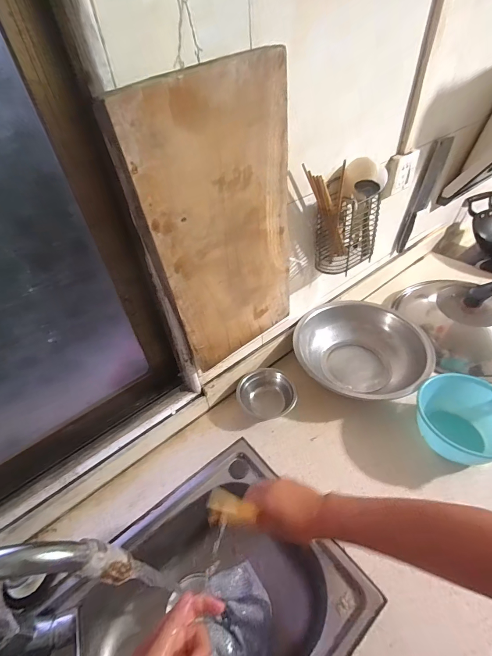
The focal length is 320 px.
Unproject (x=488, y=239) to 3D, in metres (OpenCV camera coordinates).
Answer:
(0.838, -0.307, 1.101)

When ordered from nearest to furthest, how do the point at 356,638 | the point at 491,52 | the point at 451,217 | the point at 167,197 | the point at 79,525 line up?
1. the point at 167,197
2. the point at 356,638
3. the point at 79,525
4. the point at 491,52
5. the point at 451,217

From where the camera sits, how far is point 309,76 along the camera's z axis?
498 mm

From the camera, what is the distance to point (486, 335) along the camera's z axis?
0.827 metres

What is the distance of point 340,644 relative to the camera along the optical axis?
0.467 metres

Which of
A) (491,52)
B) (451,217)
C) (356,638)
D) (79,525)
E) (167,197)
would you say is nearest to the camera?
(167,197)

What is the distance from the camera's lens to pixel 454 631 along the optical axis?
1.509 ft

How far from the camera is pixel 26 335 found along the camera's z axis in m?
0.496

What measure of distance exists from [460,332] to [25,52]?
101.4 cm

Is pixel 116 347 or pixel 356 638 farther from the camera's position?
pixel 116 347

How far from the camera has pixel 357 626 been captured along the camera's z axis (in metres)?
0.477

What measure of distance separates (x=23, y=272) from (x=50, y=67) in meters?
0.248

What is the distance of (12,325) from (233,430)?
46.3cm

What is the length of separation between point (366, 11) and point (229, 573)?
99.0 cm

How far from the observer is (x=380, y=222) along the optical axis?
97.6cm

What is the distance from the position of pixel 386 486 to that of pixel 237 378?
0.376m

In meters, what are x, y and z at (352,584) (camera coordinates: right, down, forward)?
(0.172, 0.415, 0.516)

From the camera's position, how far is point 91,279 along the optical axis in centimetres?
52.7

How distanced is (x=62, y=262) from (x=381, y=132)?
0.685 meters

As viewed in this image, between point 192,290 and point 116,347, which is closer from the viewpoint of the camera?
point 192,290

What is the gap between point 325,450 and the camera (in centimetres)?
66.7

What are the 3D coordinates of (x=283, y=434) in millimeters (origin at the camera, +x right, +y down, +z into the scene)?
(83, 232, 693)

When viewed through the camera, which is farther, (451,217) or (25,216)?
(451,217)
